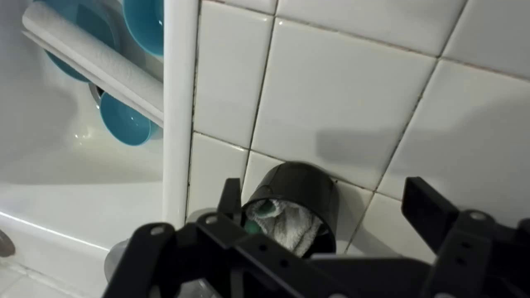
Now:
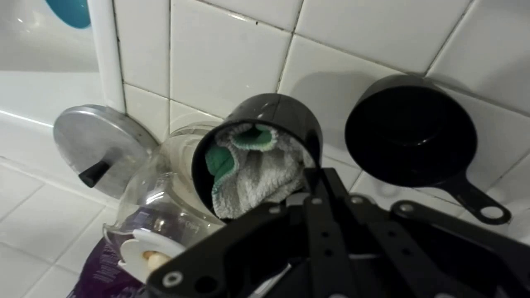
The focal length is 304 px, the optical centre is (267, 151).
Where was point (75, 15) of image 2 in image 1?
[130, 134]
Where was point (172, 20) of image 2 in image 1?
[248, 173]
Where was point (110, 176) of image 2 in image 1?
out of view
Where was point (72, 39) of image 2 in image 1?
[121, 151]
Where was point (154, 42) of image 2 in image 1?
hidden
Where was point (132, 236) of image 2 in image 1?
out of view
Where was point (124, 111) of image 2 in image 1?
hidden
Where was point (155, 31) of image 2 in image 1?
hidden
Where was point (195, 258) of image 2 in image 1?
on the gripper
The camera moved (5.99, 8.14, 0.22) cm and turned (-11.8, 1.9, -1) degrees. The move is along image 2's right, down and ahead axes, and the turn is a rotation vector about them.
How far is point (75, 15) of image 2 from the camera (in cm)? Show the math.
In image 1: (130, 134)
Lens distortion: small
Corrected for the turn = (130, 134) rotated by (11.8, -1.9, 1) degrees = (114, 66)
Disparity in y = 66 - 15 = 51 px
Pixels from centre = 66 - 151 = -85 px
Depth = (focal length · move down - pixels from centre · move ahead) / disparity = (304 · 8.14 - (-85) · 0.22) / 51 = (2474.56 - (-18.7)) / 51 = 2493.26 / 51 = 48.9 cm
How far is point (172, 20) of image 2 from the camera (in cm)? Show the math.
In image 1: (248, 173)
Lens distortion: small
Corrected for the turn = (248, 173) rotated by (11.8, -1.9, 1) degrees = (238, 110)
Disparity in y = 110 - 20 = 90 px
Pixels from centre = 110 - 151 = -41 px
Depth = (focal length · move down - pixels from centre · move ahead) / disparity = (304 · 8.14 - (-41) · 0.22) / 90 = (2474.56 - (-9.02)) / 90 = 2483.58 / 90 = 27.6 cm
